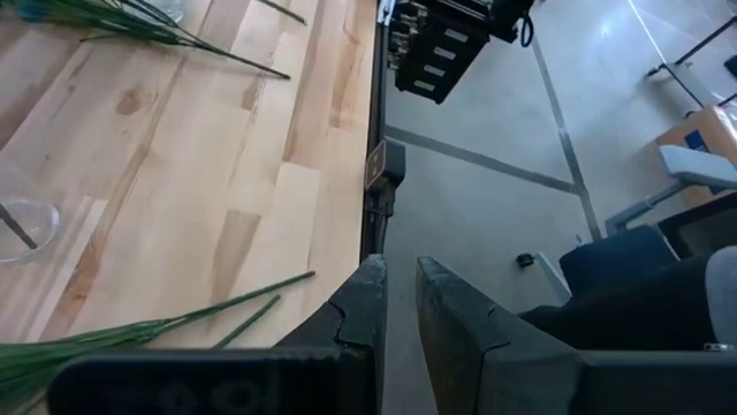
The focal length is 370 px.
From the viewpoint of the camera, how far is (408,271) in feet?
4.548

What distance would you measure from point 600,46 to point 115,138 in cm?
398.4

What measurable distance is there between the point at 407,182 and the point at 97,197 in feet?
4.445

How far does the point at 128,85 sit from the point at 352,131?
0.794 ft

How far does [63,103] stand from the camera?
1.121 ft

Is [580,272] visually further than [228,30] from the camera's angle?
Yes

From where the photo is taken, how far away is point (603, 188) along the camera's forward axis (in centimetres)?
218.8

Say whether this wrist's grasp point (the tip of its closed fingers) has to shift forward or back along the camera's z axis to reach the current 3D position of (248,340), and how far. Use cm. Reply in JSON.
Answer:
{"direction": "forward", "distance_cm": 19.2}

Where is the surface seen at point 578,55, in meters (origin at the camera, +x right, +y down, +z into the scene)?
(1.706, -1.268, 3.034)

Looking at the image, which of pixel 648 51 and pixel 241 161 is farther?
pixel 648 51

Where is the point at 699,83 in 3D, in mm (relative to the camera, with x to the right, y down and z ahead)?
(2974, -1146, 3337)

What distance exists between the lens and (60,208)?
11.75 inches

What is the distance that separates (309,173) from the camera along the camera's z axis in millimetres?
405

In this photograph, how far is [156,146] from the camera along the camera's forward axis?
1.164 ft

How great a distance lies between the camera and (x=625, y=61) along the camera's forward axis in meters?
3.323

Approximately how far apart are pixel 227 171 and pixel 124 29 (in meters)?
0.198

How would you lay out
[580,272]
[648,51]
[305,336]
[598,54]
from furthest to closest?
1. [648,51]
2. [598,54]
3. [580,272]
4. [305,336]

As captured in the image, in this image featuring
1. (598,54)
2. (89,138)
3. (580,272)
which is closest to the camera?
(89,138)

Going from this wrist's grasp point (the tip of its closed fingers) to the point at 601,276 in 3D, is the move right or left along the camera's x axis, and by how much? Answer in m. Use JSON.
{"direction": "right", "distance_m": 0.619}

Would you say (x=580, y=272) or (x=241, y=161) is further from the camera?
(x=580, y=272)

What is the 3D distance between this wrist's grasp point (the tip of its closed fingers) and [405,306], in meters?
1.253

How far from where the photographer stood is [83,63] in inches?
14.53

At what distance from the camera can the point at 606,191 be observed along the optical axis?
2.178m

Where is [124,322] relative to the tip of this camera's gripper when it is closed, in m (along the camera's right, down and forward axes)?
(-0.194, 0.065, 0.167)

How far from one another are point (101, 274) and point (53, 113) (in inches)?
6.54

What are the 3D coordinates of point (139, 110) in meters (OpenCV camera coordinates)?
(-0.230, -0.100, 0.367)

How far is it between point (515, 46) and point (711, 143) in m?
1.424
